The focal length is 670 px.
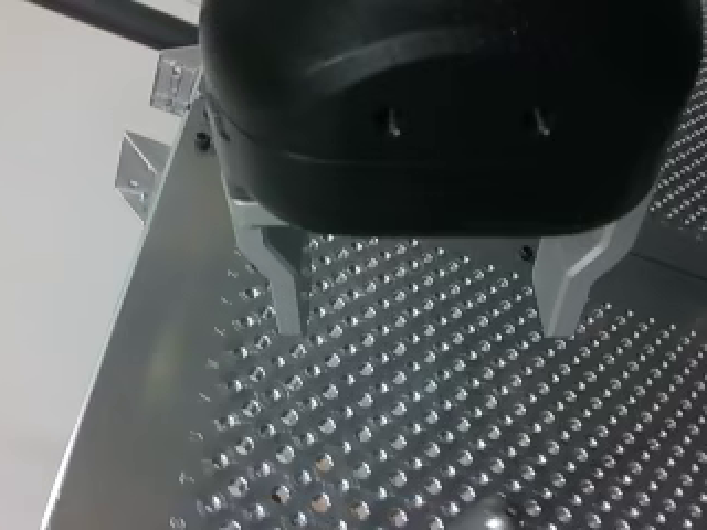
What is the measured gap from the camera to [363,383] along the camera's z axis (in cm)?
36.8

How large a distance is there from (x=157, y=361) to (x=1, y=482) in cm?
8.4

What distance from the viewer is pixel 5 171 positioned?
14.72 inches

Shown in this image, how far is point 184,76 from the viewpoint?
501 millimetres

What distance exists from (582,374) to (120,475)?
29.2 cm

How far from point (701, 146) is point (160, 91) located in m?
0.568

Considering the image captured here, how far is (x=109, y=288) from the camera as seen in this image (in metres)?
0.354

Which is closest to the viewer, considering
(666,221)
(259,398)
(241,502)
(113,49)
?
(241,502)

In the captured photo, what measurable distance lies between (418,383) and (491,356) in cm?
6.1

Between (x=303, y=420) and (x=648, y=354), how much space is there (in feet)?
0.900

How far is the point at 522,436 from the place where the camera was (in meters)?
0.389

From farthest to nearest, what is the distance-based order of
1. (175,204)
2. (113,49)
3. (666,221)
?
(666,221)
(113,49)
(175,204)

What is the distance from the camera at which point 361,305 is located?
1.319 feet

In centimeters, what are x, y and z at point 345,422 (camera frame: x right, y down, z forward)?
(-0.4, 8.3, 34.9)

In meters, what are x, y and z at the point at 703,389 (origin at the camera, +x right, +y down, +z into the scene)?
(0.253, 0.090, 0.476)

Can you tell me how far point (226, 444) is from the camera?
31.7 centimetres

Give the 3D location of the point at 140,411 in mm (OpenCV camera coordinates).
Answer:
(-98, 68, 312)

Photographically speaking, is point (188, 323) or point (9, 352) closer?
point (9, 352)

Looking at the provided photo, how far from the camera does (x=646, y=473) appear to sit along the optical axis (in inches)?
15.97

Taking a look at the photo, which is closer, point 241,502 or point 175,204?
point 241,502

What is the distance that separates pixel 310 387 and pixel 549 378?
0.539 ft

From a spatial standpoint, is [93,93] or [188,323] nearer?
[188,323]

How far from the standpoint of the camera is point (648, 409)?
0.442 m
